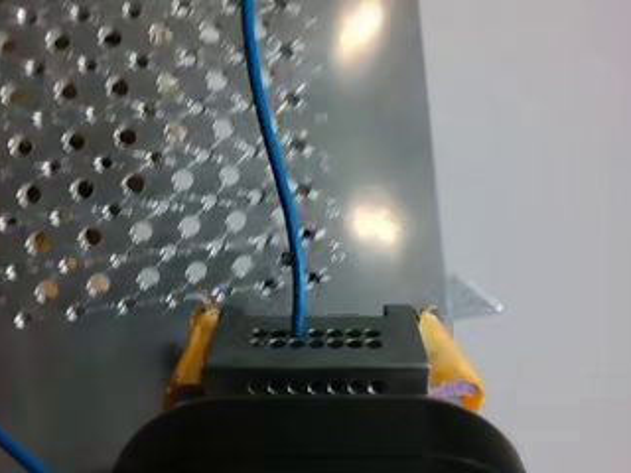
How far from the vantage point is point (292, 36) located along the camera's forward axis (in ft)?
0.84

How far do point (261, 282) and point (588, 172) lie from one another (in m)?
0.18

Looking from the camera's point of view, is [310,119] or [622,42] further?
[622,42]

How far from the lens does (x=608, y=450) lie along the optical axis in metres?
0.32

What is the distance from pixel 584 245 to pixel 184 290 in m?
0.20

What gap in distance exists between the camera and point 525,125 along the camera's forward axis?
29.5cm

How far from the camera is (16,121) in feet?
0.77

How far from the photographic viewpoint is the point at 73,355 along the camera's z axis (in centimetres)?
24.3

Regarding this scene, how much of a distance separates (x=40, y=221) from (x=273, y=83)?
0.11m

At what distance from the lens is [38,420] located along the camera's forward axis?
24.1 centimetres

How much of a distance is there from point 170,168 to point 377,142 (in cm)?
9.1

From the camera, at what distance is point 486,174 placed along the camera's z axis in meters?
0.29

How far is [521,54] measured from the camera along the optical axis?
0.29 meters

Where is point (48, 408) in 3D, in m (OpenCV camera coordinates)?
(-0.110, 0.071, 0.241)

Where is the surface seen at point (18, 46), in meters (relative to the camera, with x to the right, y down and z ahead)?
(-0.116, -0.074, 0.234)

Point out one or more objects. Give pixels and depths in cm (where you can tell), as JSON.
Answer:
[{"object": "connector", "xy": [316, 357]}, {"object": "blue cable", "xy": [280, 186]}, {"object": "perforated table", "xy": [34, 148], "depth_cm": 23.7}]

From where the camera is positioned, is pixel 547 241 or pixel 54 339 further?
pixel 547 241
